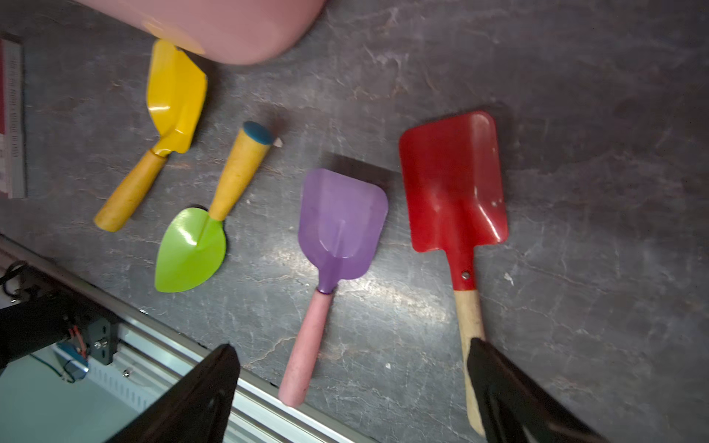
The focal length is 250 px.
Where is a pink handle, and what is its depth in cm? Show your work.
Position in the image: (304, 356)
Endpoints: (288, 405), (324, 294)
Span in the image = sqrt((324 - 288)^2 + (405 - 294)^2) = 117 px
Actual span ≈ 9.9 cm
Depth = focal length * actual span / span in the image = 250 * 9.9 / 117 = 21.2 cm
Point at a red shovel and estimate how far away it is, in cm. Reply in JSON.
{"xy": [447, 150], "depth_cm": 18.0}
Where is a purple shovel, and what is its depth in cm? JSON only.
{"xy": [343, 205], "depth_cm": 20.8}
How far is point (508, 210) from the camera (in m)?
0.185
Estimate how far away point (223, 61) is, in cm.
20.5
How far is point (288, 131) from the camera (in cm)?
22.8
